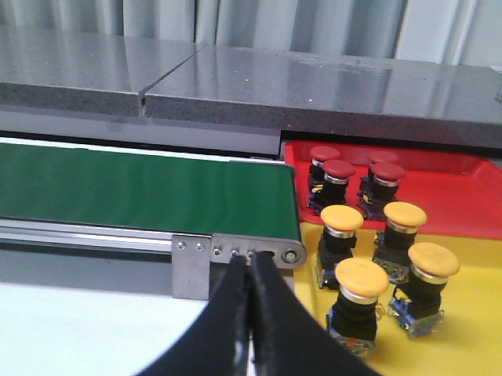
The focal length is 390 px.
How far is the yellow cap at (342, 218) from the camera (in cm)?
35.2
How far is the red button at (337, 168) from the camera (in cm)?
42.5
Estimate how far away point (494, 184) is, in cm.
56.8
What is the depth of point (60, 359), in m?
0.29
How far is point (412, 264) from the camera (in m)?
0.31
